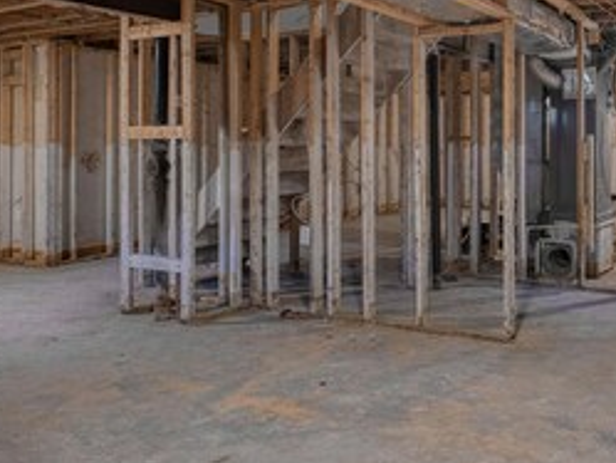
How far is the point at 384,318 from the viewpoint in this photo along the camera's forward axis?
181 inches

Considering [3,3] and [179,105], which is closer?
[179,105]

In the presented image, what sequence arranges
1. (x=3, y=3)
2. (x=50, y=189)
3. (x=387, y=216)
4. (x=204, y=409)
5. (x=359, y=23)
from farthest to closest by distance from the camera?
(x=387, y=216)
(x=50, y=189)
(x=3, y=3)
(x=359, y=23)
(x=204, y=409)

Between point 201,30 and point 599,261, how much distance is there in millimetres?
4123

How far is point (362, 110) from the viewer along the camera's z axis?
4.27 m

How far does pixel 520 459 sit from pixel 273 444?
98cm

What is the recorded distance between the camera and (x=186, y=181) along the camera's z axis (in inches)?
190

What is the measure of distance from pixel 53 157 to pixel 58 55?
3.49 ft

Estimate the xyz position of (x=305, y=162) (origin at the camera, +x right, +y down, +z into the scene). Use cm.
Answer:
(3, -58, 552)

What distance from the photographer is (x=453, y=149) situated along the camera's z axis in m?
6.15

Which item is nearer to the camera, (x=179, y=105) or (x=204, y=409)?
(x=204, y=409)

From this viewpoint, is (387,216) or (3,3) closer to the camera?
(3,3)

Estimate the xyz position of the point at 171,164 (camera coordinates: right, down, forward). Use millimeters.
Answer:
(-866, -493, 5019)

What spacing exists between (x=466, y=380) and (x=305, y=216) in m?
2.60

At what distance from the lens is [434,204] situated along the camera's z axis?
219 inches

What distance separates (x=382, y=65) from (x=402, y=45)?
240 millimetres

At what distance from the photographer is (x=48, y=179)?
7778 millimetres

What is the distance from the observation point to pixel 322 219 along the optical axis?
4.97 meters

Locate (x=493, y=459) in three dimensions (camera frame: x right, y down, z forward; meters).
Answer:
(0.71, 0.85, 2.45)

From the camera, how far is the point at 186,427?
309 cm

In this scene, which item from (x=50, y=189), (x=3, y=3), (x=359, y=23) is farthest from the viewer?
(x=50, y=189)

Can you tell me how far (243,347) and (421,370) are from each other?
116 cm

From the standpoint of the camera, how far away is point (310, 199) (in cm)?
493
